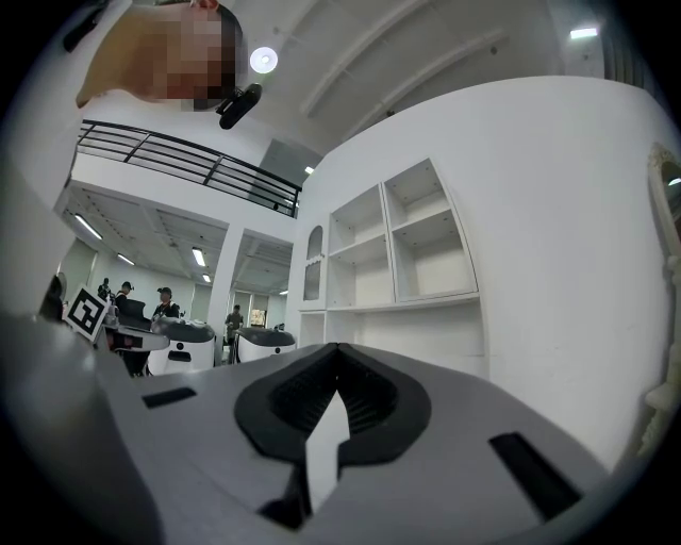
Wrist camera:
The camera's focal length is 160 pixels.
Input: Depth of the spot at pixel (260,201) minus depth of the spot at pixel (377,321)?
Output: 1.6 metres.
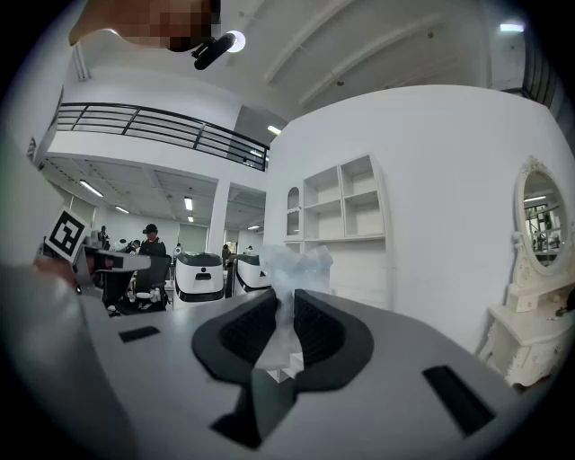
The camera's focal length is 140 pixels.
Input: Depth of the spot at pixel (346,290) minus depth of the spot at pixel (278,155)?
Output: -1.4 metres.
